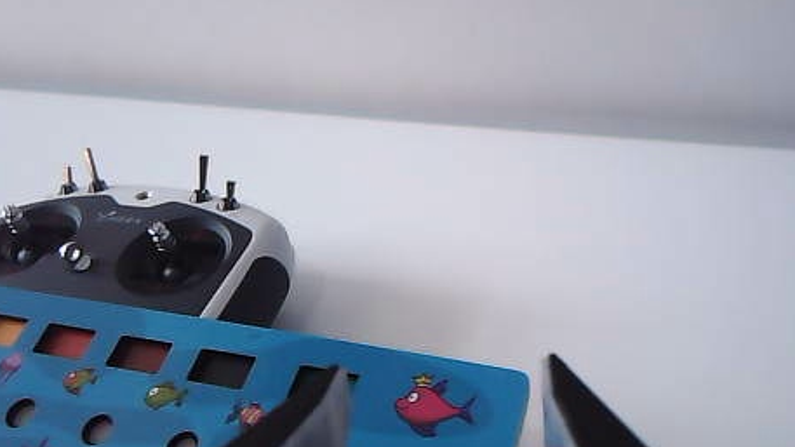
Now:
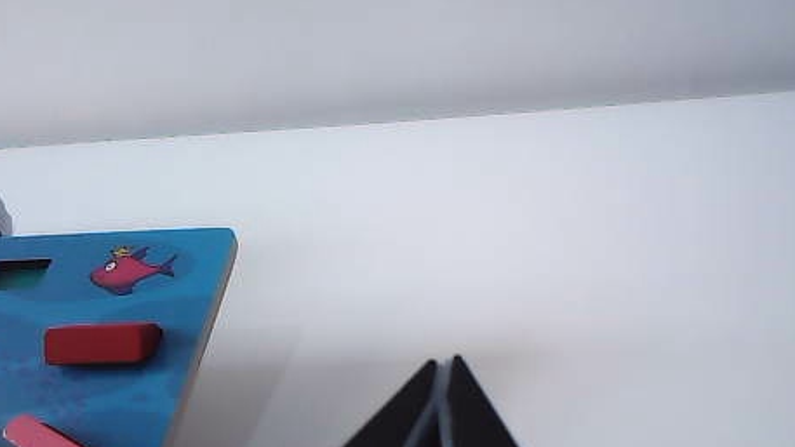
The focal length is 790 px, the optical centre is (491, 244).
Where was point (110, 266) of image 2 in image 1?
[413, 397]
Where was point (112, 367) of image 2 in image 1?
out of view
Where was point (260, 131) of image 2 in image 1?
[503, 124]
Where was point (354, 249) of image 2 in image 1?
[610, 330]
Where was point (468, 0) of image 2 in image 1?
[753, 25]
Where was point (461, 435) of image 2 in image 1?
on the gripper
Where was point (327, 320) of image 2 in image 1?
hidden
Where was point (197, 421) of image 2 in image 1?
out of view
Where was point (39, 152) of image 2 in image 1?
[295, 119]
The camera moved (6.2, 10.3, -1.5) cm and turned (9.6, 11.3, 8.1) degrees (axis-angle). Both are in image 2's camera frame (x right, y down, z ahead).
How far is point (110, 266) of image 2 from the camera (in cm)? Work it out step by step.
Same point in image 1: (413, 397)
Lens distortion: small
Corrected for the turn = (413, 397) rotated by (-9.6, -11.3, -8.1) degrees = (277, 571)
Shift in y = 571 - 266 = 305 px
Pixels from centre = 571 - 244 = 327 px
Depth = (focal length × move down - pixels from centre × move ahead) / shift = (790 × 10.3 - 327 × (-1.5)) / 305 = (8137 - (-490.5)) / 305 = 8627.5 / 305 = 28.3 cm
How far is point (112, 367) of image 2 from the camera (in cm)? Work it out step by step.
Same point in image 1: out of view, so can't triangulate
Depth ≈ 25.1 cm
